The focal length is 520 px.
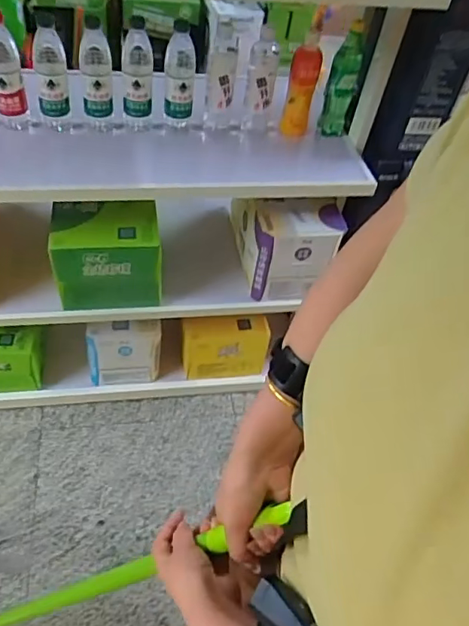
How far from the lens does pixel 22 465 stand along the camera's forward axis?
4.613ft

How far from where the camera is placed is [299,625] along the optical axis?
410 millimetres

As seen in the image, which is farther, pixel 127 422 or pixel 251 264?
pixel 127 422

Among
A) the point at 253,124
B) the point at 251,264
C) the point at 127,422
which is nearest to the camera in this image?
the point at 253,124

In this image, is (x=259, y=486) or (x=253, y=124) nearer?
(x=259, y=486)

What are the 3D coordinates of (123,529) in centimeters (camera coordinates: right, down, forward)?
(-28.7, 55.9, 133.5)

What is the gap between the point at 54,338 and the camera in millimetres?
1547

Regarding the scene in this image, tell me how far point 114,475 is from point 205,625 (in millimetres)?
1034

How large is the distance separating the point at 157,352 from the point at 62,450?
384 millimetres

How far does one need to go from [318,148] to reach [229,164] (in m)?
0.214

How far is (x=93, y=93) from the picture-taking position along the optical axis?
1.034 meters

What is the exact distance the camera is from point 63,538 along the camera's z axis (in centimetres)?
130.3

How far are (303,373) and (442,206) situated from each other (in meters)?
0.243

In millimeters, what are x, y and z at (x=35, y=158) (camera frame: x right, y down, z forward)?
(-451, -350, 1143)

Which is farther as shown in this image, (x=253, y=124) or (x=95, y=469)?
(x=95, y=469)

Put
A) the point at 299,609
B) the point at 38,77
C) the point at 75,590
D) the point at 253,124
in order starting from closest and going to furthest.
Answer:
the point at 299,609 → the point at 75,590 → the point at 38,77 → the point at 253,124

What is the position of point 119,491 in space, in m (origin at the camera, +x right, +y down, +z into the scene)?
(-0.313, 0.484, 1.397)

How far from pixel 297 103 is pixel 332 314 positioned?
0.840 m

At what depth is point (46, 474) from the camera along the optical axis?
4.586 ft

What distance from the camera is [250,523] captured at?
0.509 m

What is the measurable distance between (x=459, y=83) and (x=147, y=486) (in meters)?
1.226

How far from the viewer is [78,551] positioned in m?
1.291

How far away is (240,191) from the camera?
1.048 metres
